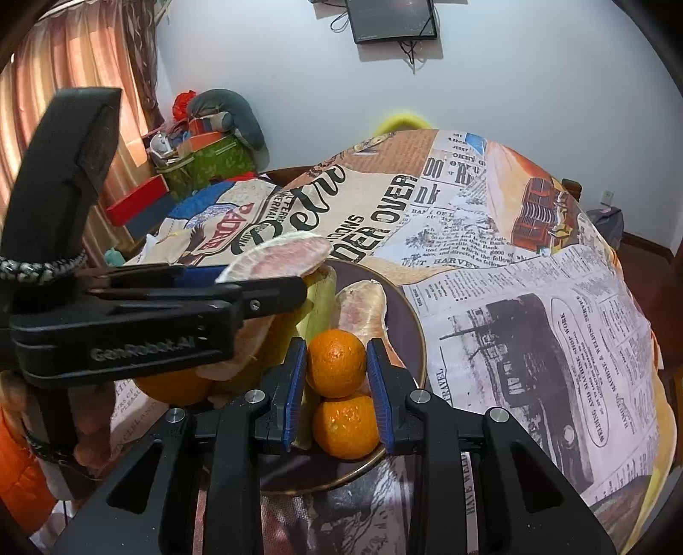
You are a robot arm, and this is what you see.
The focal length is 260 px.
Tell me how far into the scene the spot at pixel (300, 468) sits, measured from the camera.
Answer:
120 millimeters
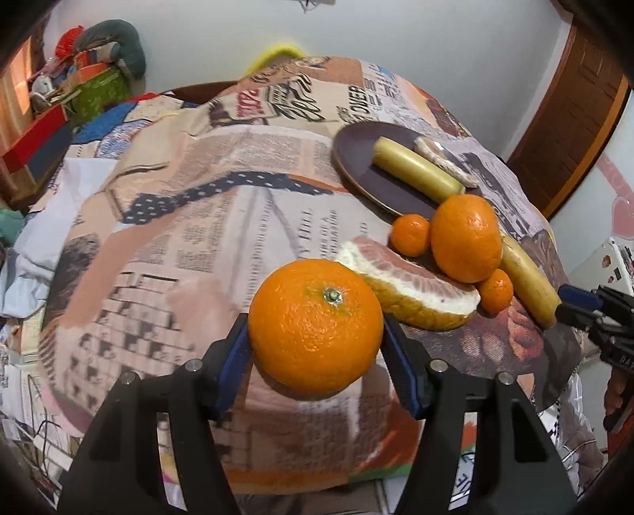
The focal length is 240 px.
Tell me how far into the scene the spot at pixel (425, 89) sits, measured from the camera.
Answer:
1284 millimeters
